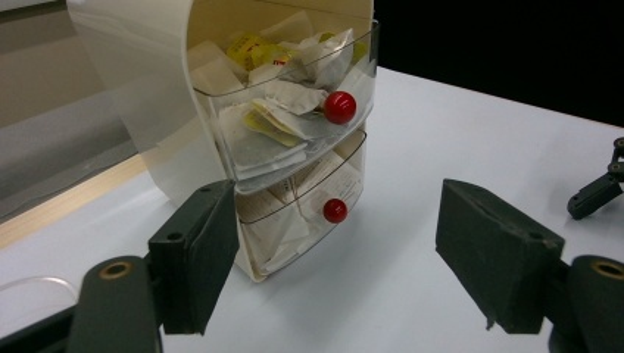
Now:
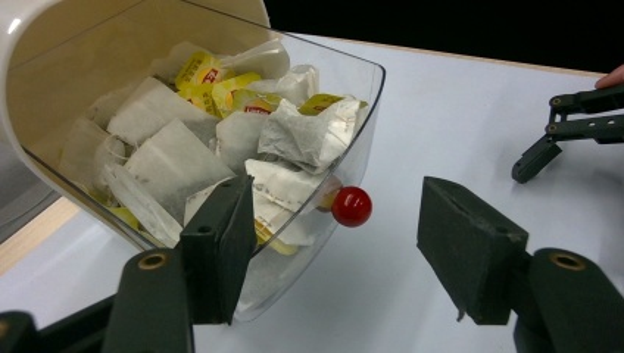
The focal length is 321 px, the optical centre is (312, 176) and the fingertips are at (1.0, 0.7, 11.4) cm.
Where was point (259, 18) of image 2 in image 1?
[362, 11]
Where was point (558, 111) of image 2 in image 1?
[621, 153]
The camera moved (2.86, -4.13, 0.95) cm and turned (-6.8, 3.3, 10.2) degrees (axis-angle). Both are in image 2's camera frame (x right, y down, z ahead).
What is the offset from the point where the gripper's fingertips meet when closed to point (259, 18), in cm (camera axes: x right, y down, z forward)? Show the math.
Match in image 1: (362, 11)
Lens distortion: small
Without the rotation = (362, 11) rotated by (6.8, -3.3, -10.2) degrees = (311, -45)
Disparity in y = -45 - 18 = -63 px
Pixels from centre = -45 - 176 = -221 px
Depth = (focal length × move down - pixels from centre × move ahead) / disparity = (321 × (-4.13) - (-221) × 0.95) / (-63) = (-1325.73 - (-209.95)) / (-63) = -1115.78 / (-63) = 17.7 cm
Right of the camera = (x - centre x) × depth / focal length = (259 - 312) × 17.7 / 321 = -2.9 cm
Down from the camera = (y - centre y) × depth / focal length = (18 - 176) × 17.7 / 321 = -8.7 cm
From the fingertips = (right, down, depth) - fingertips = (-2.9, -8.7, 17.7) - (1.0, 0.7, 11.4) = (-3.9, -9.4, 6.3) cm
Would closing now pinch that exact spot? no
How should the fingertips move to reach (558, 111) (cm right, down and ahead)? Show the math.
Match in image 1: (621, 153)
Lens distortion: small
Without the rotation = (621, 153) rotated by (6.8, -3.3, -10.2) degrees = (583, 65)
Disparity in y = 65 - 111 = -46 px
Pixels from centre = 65 - 176 = -111 px
Depth = (focal length × move down - pixels from centre × move ahead) / disparity = (321 × (-4.13) - (-111) × 0.95) / (-46) = (-1325.73 - (-105.45)) / (-46) = -1220.28 / (-46) = 26.5 cm
Right of the camera ≈ 20.6 cm
Down from the camera ≈ -5.5 cm
From the fingertips = (right, down, depth) - fingertips = (20.6, -5.5, 26.5) - (1.0, 0.7, 11.4) = (19.6, -6.2, 15.1) cm
Would closing now pinch that exact spot? no
